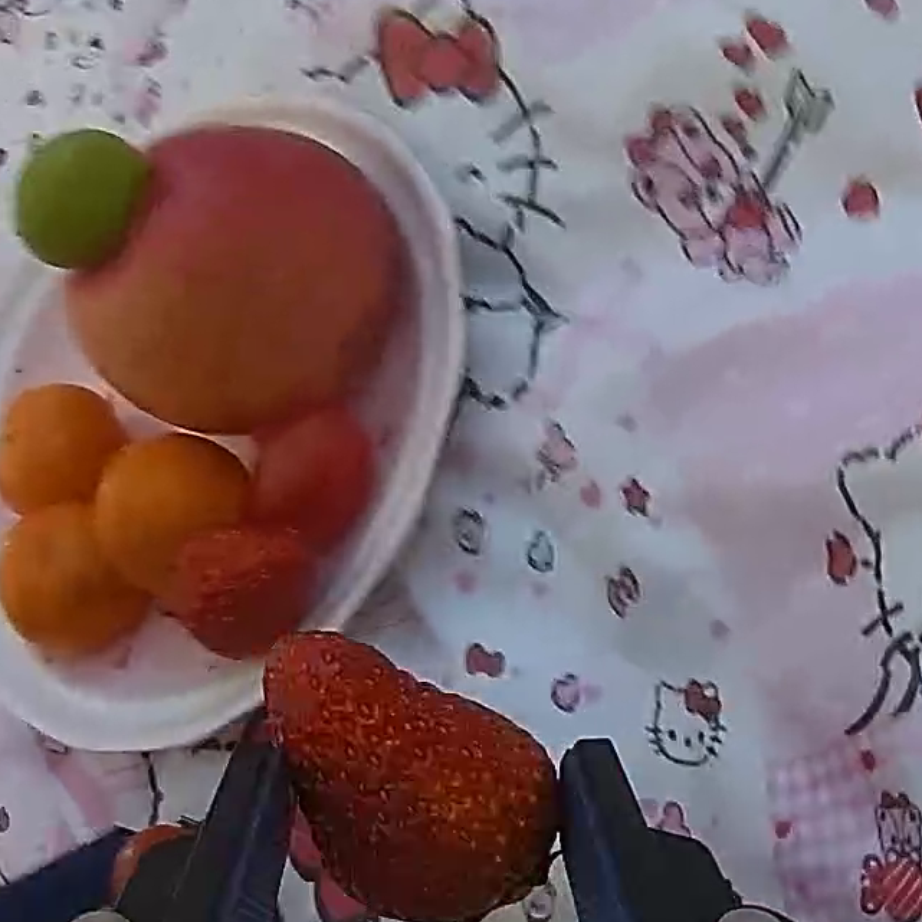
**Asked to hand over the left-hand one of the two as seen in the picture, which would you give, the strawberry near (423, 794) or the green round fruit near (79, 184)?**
the green round fruit

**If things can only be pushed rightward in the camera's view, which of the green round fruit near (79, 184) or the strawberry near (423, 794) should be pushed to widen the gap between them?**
the strawberry

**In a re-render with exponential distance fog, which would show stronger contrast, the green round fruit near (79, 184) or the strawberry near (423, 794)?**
the strawberry

